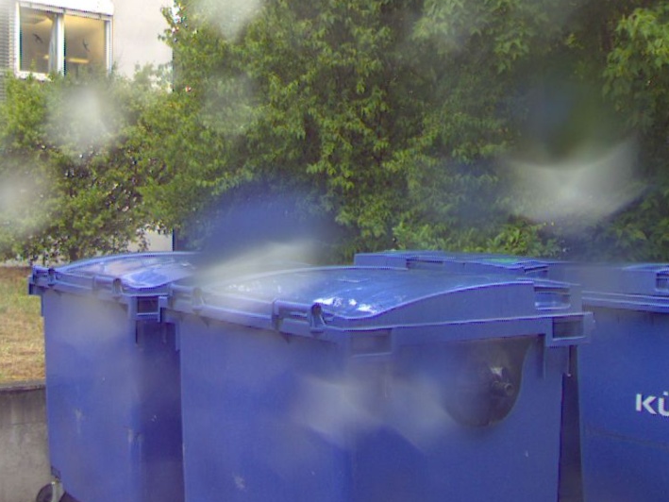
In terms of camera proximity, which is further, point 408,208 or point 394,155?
point 408,208

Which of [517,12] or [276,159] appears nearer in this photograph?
[517,12]

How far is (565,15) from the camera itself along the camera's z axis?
7.78 metres

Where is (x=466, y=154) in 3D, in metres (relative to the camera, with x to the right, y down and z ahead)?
(1.09, -0.79, 8.16)

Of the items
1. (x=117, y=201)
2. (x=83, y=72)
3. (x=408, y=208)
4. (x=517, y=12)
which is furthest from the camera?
(x=117, y=201)

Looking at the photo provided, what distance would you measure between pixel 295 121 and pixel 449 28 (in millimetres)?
2190

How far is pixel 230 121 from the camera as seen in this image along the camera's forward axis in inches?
344

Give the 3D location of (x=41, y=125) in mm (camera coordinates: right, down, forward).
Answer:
(-4400, -1809, 13431)

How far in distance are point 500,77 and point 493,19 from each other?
1517 mm

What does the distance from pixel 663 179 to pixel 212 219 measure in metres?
4.16

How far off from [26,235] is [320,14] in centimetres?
636

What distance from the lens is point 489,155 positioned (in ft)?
27.4

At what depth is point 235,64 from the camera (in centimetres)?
932

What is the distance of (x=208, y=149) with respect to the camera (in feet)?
31.7

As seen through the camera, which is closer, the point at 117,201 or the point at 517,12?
the point at 517,12

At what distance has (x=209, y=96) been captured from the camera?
969cm

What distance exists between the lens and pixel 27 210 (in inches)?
505

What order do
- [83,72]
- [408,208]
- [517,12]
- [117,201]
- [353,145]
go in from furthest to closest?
[117,201]
[83,72]
[353,145]
[408,208]
[517,12]

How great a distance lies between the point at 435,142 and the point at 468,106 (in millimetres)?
829

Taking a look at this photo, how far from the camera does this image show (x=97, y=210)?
43.0 feet

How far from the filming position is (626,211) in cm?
853

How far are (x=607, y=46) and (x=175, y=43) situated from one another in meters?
3.94

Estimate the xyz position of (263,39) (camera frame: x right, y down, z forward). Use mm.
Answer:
(-657, -1857, 8440)
